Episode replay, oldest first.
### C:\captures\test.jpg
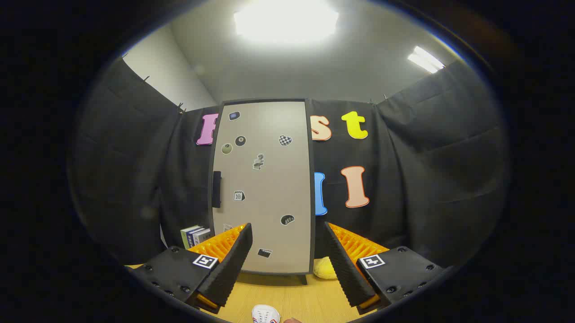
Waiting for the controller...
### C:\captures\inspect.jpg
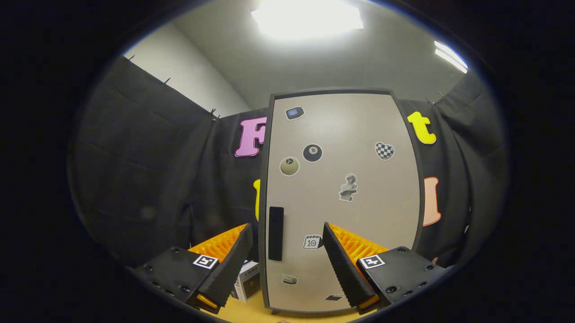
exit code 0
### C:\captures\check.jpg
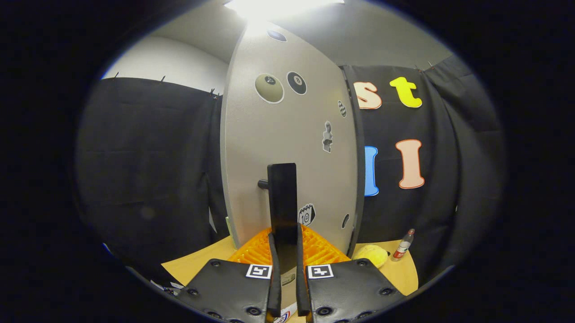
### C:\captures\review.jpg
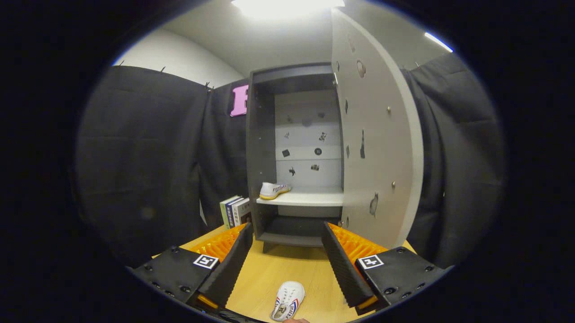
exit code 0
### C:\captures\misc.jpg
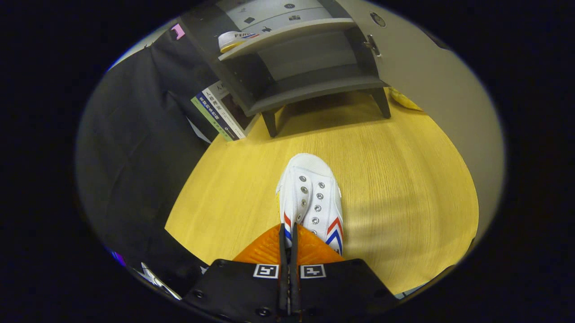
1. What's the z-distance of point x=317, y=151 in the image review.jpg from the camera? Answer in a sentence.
The camera sees point x=317, y=151 in the image review.jpg at a depth of 28.5 inches.
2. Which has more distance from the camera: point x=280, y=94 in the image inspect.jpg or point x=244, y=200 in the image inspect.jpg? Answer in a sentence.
Between point x=244, y=200 in the image inspect.jpg and point x=280, y=94 in the image inspect.jpg, the more distant from the lens is point x=244, y=200 in the image inspect.jpg.
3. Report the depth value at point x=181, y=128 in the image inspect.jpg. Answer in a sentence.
The camera sees point x=181, y=128 in the image inspect.jpg at a depth of 30.8 inches.
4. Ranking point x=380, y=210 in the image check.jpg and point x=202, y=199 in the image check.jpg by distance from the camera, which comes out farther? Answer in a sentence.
Ranking point x=380, y=210 in the image check.jpg and point x=202, y=199 in the image check.jpg by depth, the farther comes out as point x=202, y=199 in the image check.jpg.
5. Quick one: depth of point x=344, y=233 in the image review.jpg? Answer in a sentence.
The z-distance from the camera to point x=344, y=233 in the image review.jpg is 4.6 inches.
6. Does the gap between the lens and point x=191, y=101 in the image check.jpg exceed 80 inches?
Nope
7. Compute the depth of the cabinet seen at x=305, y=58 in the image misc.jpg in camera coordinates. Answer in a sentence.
The cabinet seen at x=305, y=58 in the image misc.jpg has a depth from the camera of 15.7 inches.
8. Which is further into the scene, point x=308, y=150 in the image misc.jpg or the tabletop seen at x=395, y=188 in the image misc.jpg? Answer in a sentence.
Seen from the camera, of point x=308, y=150 in the image misc.jpg and the tabletop seen at x=395, y=188 in the image misc.jpg the further one is point x=308, y=150 in the image misc.jpg.
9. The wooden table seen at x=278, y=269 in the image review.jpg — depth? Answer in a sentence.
Seen from the camera, the wooden table seen at x=278, y=269 in the image review.jpg lies at a depth of 17.3 inches.
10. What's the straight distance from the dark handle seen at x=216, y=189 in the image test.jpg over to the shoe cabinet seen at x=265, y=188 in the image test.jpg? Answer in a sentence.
Between the dark handle seen at x=216, y=189 in the image test.jpg and the shoe cabinet seen at x=265, y=188 in the image test.jpg, the distance is 7.0 inches.
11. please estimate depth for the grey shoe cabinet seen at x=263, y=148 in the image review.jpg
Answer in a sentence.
The grey shoe cabinet seen at x=263, y=148 in the image review.jpg sits 23.7 inches from the camera.
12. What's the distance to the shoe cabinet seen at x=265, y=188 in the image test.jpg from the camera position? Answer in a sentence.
The picture puts the shoe cabinet seen at x=265, y=188 in the image test.jpg at a depth of 19.2 inches.
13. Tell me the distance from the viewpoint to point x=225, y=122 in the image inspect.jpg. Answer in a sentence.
Point x=225, y=122 in the image inspect.jpg sits 40.4 inches from the camera.
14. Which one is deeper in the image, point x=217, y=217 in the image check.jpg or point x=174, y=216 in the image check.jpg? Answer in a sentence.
Of point x=174, y=216 in the image check.jpg and point x=217, y=217 in the image check.jpg, the more remote from the camera is point x=217, y=217 in the image check.jpg.
